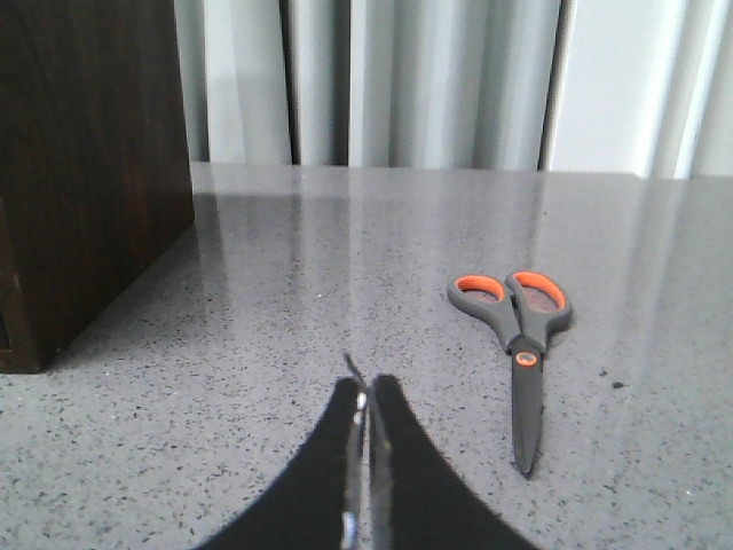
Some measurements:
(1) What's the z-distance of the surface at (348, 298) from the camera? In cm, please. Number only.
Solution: 38.4
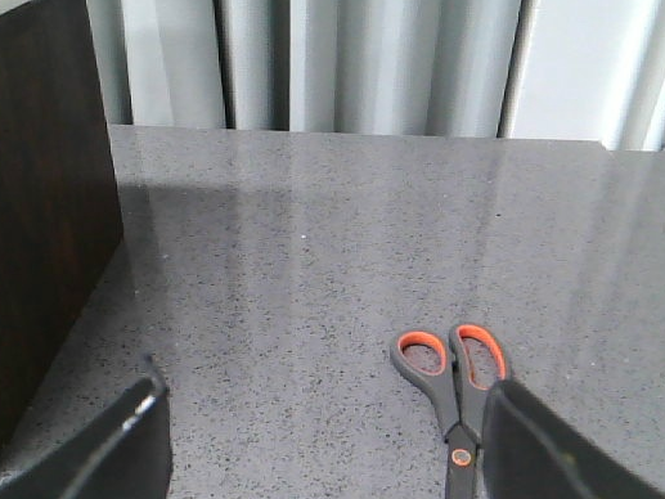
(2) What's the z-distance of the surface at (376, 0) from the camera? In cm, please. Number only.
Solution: 69.1
